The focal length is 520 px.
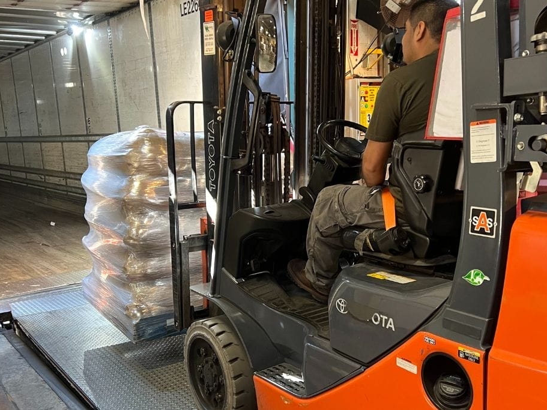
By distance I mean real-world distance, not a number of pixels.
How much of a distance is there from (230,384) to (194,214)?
185 cm

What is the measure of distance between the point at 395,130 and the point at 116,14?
8208 mm

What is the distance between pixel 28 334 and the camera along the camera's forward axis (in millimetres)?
4318

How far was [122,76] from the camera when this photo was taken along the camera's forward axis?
930 cm

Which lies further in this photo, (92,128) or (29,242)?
(92,128)

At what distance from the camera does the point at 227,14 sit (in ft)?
10.7

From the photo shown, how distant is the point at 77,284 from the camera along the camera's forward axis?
5.63 meters

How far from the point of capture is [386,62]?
196 inches

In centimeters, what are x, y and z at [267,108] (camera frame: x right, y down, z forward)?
(-3, -56, 307)

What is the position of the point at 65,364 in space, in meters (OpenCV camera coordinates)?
(-1.47, 1.13, 3.73)

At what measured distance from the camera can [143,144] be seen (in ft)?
12.9

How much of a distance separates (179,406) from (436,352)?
74.6 inches

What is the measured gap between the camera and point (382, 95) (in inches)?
83.7

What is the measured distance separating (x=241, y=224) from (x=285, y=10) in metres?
2.36

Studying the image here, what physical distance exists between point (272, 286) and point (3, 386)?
2.14m

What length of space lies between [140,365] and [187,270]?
2.37ft

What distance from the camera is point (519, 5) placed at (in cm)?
148

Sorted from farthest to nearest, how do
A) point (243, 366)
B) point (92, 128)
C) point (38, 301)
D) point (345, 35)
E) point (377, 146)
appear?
1. point (92, 128)
2. point (38, 301)
3. point (345, 35)
4. point (243, 366)
5. point (377, 146)

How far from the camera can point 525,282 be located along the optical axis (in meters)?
1.44

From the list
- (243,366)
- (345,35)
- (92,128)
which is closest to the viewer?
(243,366)

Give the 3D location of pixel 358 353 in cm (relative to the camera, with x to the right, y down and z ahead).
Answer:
(33, 59, 206)

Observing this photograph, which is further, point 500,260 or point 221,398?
point 221,398
